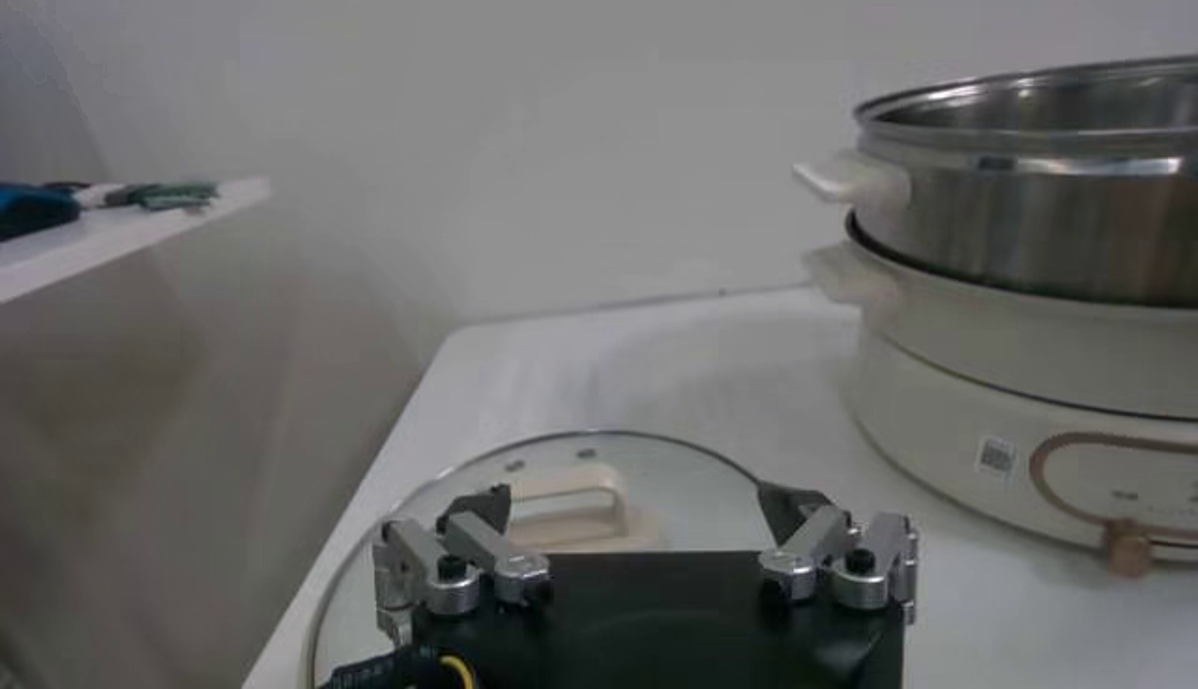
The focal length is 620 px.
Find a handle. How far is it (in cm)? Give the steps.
Position in the image: (850, 178)
Edge pixels: (794, 170), (911, 184)
Size in pixels = √((911 - 794)² + (184 - 170)²) = 118 px
Real size ≈ 6.9 cm
Distance = focal length · real size / size in pixels = 620 · 6.9 / 118 = 36.3 cm
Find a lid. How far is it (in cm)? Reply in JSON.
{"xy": [613, 489], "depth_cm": 33.7}
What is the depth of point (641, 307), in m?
0.721
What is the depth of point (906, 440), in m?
0.374
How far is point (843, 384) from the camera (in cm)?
51.3
